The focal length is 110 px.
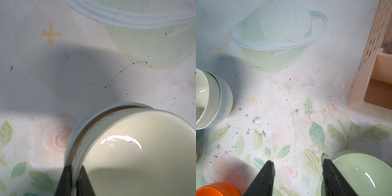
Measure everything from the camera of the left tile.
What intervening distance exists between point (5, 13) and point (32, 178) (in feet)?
0.676

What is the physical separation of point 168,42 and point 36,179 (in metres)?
0.276

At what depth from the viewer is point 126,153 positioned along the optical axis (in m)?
0.134

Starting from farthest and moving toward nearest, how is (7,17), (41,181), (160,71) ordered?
(160,71) → (41,181) → (7,17)

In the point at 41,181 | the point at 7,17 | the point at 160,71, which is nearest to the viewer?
the point at 7,17

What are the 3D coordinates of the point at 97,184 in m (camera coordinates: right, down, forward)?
(-0.001, 0.089, 0.118)

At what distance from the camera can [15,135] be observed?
0.126m

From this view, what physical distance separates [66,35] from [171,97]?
18.8cm

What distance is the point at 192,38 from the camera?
0.212 meters

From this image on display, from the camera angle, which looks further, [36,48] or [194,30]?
[194,30]

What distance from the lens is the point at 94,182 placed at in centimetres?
11.7

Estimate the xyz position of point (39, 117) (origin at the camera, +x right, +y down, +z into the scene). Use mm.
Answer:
(-80, 25, 136)

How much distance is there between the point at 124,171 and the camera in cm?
13.1

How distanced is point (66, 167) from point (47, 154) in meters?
0.083

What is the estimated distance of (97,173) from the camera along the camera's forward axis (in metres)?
0.121

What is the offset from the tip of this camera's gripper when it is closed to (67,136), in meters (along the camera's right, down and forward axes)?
(-0.024, -0.003, 0.062)

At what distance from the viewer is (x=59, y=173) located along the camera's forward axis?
152 mm

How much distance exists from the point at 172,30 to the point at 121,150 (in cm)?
18.2

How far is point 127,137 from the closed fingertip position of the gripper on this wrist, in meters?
0.068

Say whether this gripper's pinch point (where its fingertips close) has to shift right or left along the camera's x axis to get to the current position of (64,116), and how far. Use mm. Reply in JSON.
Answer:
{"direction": "left", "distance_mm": 27}

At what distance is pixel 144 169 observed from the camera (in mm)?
132

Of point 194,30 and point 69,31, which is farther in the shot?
point 194,30

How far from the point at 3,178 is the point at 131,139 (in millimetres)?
178

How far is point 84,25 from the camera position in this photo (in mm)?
148

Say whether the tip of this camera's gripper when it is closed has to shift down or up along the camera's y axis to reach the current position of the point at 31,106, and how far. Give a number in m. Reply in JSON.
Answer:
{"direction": "up", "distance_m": 0.045}

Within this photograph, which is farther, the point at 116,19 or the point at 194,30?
the point at 194,30

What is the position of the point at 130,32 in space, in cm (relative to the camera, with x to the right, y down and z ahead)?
(4.2, -8.6, 17.3)
